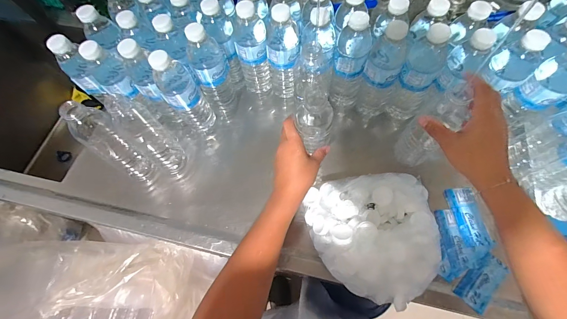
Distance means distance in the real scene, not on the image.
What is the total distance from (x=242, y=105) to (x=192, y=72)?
6.41 inches

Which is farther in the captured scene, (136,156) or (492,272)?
(136,156)

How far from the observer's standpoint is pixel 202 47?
0.47m

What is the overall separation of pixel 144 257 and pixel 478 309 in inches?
29.29

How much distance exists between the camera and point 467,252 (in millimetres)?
464

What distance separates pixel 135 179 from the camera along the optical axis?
556 mm

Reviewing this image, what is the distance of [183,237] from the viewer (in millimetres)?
498

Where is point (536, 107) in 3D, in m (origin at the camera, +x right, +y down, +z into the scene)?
(0.418, -0.086, 0.452)

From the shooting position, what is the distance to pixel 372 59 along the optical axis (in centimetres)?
47.1

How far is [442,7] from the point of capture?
431 mm

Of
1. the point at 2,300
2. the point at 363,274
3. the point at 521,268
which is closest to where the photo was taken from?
the point at 521,268

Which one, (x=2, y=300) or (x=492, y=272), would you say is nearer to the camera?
(x=492, y=272)

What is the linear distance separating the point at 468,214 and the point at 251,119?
48.5 cm

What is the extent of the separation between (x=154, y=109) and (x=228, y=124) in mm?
154

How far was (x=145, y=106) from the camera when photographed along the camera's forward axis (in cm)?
53.7

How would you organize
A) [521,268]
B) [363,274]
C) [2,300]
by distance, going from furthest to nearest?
[2,300] > [363,274] > [521,268]

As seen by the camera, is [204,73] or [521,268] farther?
[204,73]

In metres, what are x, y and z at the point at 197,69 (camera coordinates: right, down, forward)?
(-0.154, -0.163, 0.492)

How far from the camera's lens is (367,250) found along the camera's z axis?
0.39 m

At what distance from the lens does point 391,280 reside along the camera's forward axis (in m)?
0.38

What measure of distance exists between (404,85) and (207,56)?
353mm

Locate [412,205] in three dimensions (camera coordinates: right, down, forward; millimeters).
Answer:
(209, 74, 444)

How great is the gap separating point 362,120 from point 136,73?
17.66 inches
